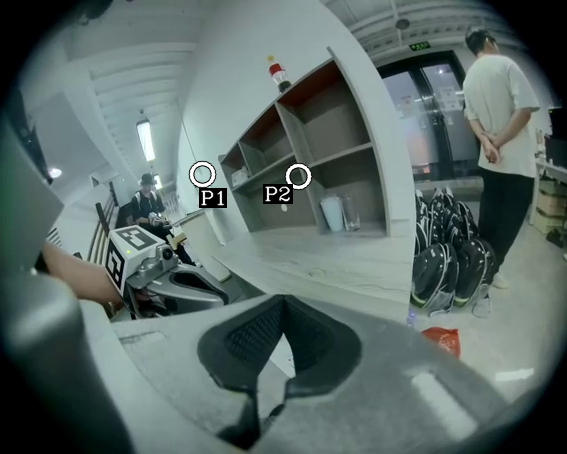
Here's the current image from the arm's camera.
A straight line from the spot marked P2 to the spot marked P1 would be 153.3 centimetres long.
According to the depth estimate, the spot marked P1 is 154.2 centimetres from the camera.
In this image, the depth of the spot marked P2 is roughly 64.8 centimetres.
